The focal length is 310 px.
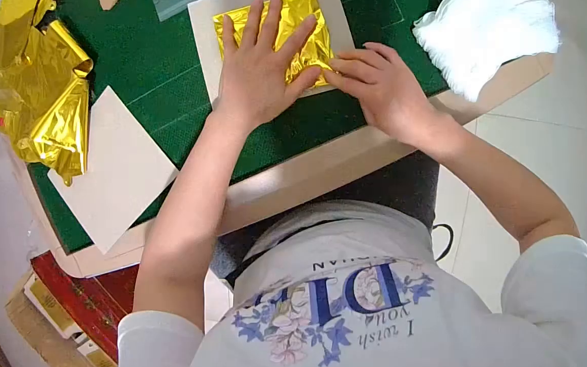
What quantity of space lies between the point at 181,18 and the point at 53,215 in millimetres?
374

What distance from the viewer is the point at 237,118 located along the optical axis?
0.33 metres

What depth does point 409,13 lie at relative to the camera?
1.159 feet

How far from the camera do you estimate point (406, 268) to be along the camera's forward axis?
26.5 centimetres

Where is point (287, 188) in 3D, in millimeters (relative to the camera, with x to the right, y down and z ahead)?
(-8, 6, 384)

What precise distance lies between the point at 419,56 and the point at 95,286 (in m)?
0.73

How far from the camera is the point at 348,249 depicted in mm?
341

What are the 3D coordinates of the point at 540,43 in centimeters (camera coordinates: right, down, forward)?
(38.9, -20.8, 33.6)

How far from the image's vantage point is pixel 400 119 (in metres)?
0.32

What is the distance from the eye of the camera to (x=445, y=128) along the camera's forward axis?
0.32m

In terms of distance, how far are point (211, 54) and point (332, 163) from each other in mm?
203

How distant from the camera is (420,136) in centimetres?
32.7

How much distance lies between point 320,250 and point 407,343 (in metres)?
0.16

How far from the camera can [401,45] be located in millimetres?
361

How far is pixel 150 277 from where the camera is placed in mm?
296

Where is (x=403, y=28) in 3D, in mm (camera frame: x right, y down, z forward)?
(146, -201, 356)

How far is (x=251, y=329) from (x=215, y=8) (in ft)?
1.20

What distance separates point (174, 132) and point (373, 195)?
316 mm
